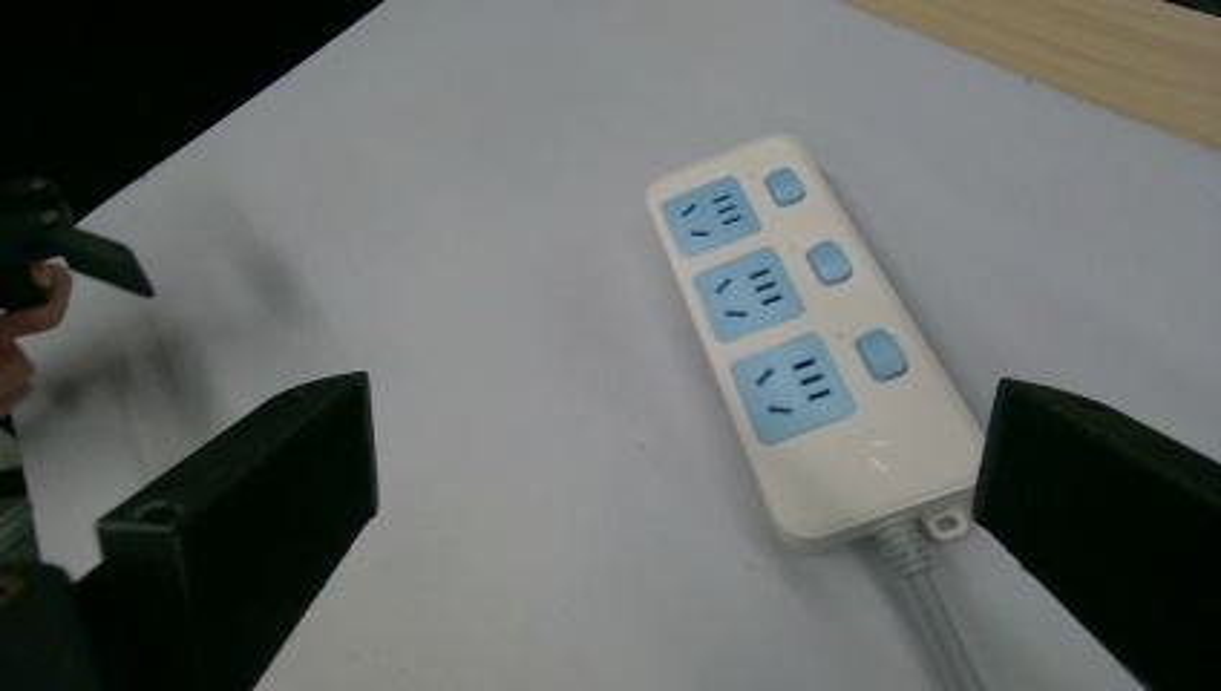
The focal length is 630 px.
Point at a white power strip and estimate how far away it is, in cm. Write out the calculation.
Position in the image: (807, 346)
Edges: (724, 391), (905, 317)
Span in pixels = √((905 - 724)² + (391 - 317)²) = 196 px
Physical span ≈ 6.8 cm
Depth = focal length · physical span / span in pixels = 630 · 6.8 / 196 = 21.9 cm
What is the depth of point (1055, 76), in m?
0.313
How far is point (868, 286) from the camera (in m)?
0.228
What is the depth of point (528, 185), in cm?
34.0
